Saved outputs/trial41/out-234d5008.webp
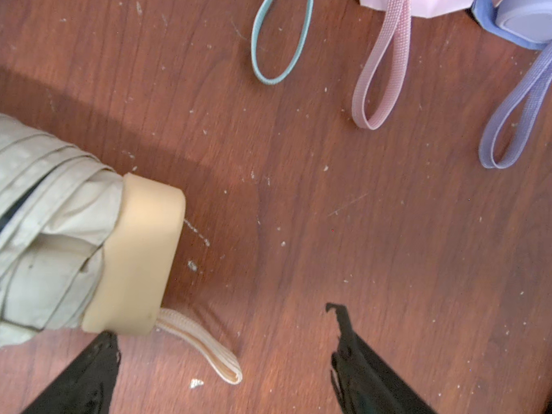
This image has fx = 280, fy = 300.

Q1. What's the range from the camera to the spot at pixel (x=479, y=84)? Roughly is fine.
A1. I'd estimate 19 cm.

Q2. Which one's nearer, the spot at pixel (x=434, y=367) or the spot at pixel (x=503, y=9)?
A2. The spot at pixel (x=503, y=9), I think.

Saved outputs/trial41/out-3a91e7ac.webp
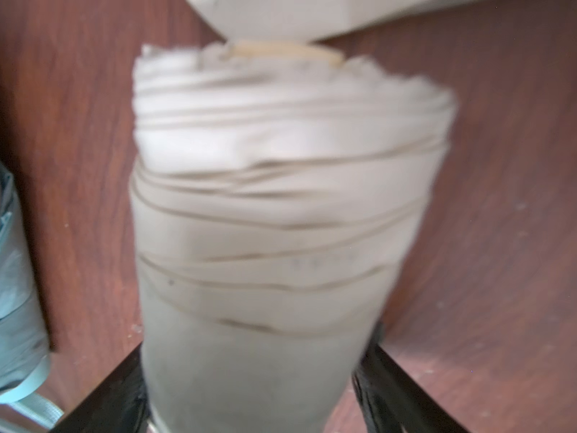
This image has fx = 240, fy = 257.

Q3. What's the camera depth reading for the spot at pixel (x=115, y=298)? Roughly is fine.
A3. About 11 cm.

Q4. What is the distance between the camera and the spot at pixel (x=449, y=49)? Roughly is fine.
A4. The camera is 6 cm from the spot at pixel (x=449, y=49).

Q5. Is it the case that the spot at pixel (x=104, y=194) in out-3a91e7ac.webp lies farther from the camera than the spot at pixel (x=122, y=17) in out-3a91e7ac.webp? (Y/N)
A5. Y.

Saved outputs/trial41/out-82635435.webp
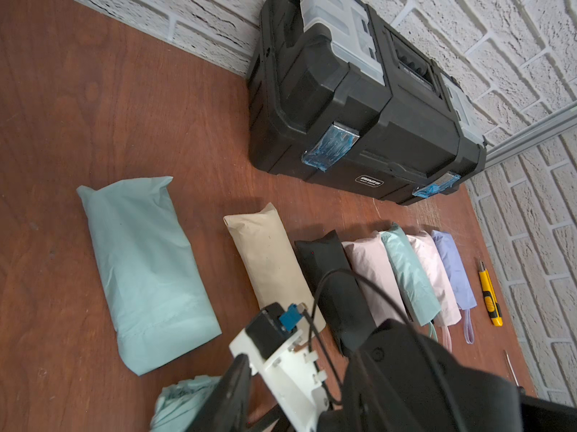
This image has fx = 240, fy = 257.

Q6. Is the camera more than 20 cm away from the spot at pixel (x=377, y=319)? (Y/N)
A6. Y.

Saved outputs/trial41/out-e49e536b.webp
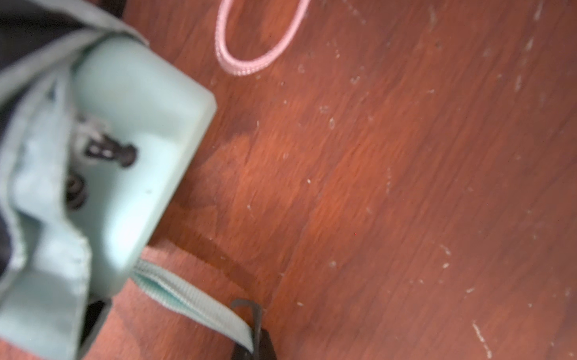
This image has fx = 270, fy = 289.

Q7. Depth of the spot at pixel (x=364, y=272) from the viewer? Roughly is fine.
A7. The spot at pixel (x=364, y=272) sits about 10 cm away.

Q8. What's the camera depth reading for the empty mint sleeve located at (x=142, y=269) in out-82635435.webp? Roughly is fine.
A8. Close to 24 cm.

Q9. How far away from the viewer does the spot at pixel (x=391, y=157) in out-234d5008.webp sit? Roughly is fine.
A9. Estimated at 17 cm.

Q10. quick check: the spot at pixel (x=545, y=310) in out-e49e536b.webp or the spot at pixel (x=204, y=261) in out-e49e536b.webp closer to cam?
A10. Should be the spot at pixel (x=204, y=261) in out-e49e536b.webp.

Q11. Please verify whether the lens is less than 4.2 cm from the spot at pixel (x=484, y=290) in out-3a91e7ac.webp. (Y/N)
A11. N.

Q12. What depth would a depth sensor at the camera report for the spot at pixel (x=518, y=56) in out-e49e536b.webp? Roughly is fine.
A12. It's 9 cm away.

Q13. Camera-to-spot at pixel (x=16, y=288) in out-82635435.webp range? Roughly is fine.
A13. I'd estimate 22 cm.

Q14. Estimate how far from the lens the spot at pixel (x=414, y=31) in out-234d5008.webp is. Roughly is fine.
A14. About 16 cm from the camera.

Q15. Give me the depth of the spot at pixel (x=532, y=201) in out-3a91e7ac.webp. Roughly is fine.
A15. Depth: 7 cm.

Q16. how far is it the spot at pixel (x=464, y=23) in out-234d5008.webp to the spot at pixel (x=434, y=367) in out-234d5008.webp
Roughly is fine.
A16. 20 cm

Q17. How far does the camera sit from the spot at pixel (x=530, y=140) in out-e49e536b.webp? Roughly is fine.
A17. It's about 10 cm away.

